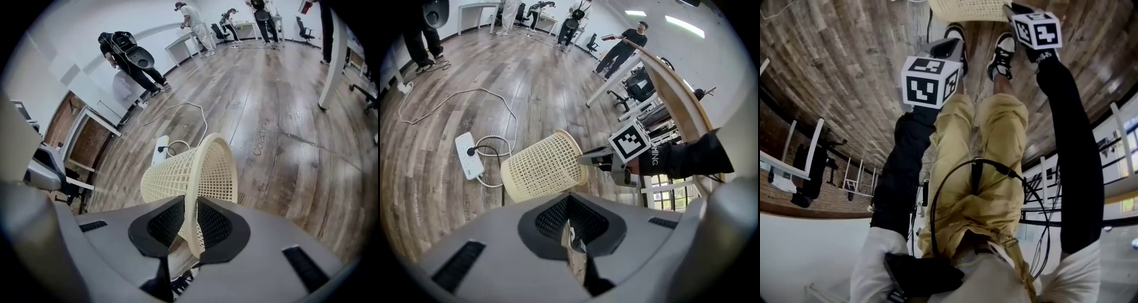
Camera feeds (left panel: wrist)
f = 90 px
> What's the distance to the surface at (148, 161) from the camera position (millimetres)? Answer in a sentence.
The scene depth at the surface at (148, 161) is 597 mm.
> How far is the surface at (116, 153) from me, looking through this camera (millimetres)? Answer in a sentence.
The surface at (116, 153) is at a depth of 1016 mm.
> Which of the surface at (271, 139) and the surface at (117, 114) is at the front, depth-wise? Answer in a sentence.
Looking at the surface at (271, 139) and the surface at (117, 114), what sits nearer the lens is the surface at (271, 139).
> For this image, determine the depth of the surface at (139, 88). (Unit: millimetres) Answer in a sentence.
Measured from the camera, the surface at (139, 88) is 1676 mm away.
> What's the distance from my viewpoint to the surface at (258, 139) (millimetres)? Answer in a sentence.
Measured from the camera, the surface at (258, 139) is 320 mm away.
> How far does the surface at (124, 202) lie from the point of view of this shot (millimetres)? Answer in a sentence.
The distance from the camera to the surface at (124, 202) comes out to 533 mm.
